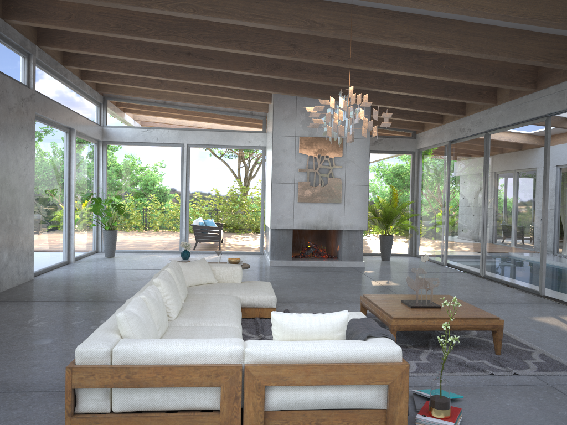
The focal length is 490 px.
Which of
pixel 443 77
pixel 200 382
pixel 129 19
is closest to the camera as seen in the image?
pixel 200 382

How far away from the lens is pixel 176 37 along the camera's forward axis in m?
6.94

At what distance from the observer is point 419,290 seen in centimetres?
773

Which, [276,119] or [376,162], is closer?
[276,119]

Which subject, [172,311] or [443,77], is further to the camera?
[443,77]

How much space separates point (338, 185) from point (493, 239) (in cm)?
313

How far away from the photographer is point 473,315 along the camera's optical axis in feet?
14.9

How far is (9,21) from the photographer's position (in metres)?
6.76

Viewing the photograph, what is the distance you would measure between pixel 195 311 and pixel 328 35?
369cm

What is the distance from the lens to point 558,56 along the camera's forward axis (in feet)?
20.5

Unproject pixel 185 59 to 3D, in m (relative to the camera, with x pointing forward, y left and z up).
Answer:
(8.10, 1.62, 2.52)

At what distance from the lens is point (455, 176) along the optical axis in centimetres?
1056

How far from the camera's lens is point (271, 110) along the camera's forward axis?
34.4ft

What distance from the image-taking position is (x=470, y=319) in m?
4.44

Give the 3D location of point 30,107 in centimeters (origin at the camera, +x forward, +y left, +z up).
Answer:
(764, 394, 163)

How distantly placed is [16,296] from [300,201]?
5456 millimetres

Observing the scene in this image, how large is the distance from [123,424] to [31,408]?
0.82 m

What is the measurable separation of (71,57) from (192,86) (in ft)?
7.82

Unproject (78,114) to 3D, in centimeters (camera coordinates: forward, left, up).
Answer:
(1011, 422, 202)

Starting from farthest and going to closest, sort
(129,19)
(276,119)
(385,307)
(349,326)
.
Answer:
(276,119)
(129,19)
(385,307)
(349,326)

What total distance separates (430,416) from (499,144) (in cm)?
698

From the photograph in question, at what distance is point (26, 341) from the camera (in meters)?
4.58

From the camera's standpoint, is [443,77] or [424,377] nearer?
[424,377]
